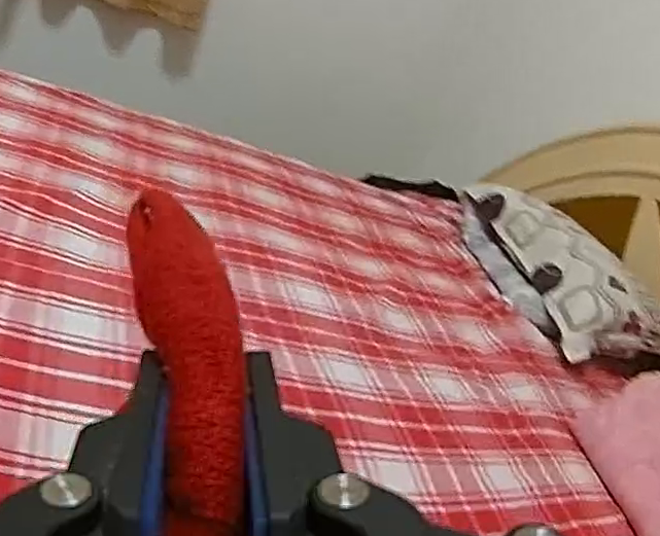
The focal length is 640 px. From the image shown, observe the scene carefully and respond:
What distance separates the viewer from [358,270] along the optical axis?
1.06 meters

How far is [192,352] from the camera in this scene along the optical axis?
0.354ft

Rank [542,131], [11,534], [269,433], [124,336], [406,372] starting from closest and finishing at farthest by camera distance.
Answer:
1. [11,534]
2. [269,433]
3. [124,336]
4. [406,372]
5. [542,131]

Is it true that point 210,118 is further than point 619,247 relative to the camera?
Yes

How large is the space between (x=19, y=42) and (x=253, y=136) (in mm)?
893

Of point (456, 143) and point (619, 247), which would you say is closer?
point (619, 247)

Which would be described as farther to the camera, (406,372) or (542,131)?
(542,131)

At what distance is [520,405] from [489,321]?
247 millimetres

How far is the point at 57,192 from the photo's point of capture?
2.618ft

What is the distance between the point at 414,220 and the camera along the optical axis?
4.802 feet

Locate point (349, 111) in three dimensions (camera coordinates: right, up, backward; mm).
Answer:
(81, 569, -2266)

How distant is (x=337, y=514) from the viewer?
3.01 inches

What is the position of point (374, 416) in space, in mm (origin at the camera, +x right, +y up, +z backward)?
(54, -169, -709)

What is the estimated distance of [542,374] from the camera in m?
0.99

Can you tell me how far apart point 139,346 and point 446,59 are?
196.2cm

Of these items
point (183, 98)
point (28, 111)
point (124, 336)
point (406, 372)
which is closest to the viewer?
point (124, 336)

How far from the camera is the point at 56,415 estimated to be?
1.590 feet

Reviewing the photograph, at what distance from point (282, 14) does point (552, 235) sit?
1.25m

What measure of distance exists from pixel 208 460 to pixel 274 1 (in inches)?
83.00

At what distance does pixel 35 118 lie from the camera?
0.97 meters

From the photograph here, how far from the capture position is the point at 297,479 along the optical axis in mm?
85

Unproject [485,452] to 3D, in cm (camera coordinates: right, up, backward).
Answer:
(19.8, -22.7, -74.3)

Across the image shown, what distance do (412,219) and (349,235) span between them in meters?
0.32
